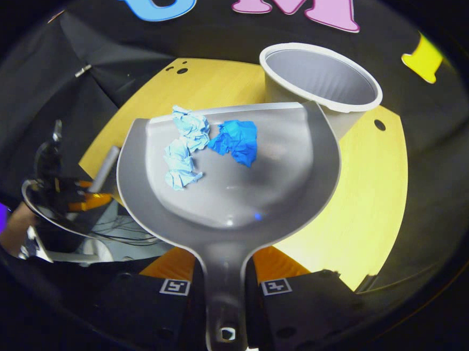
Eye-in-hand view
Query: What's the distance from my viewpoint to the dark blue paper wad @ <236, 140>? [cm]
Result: 16.1 centimetres
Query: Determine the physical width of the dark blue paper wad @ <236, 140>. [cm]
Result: 4.3 centimetres
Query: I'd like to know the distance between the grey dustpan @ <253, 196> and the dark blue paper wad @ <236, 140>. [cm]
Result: 6.1 centimetres
